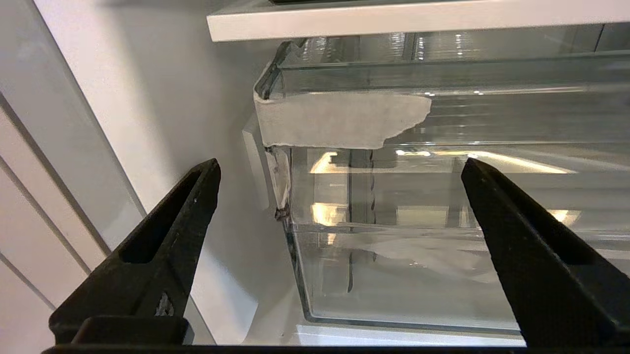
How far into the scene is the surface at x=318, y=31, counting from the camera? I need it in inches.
3.8 in.
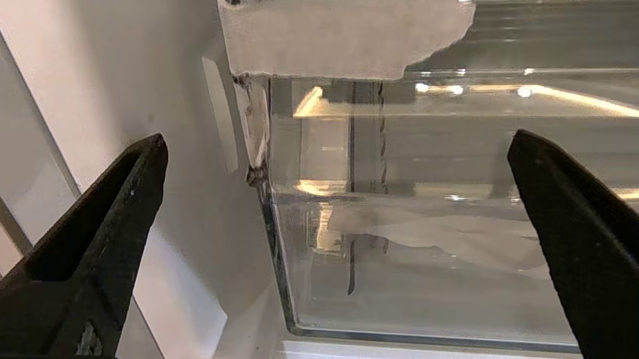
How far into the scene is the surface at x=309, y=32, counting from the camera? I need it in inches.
3.9 in.
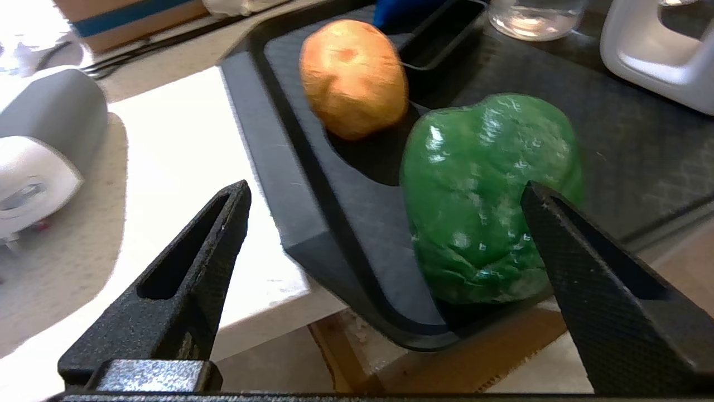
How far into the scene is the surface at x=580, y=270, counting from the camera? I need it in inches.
3.4 in.
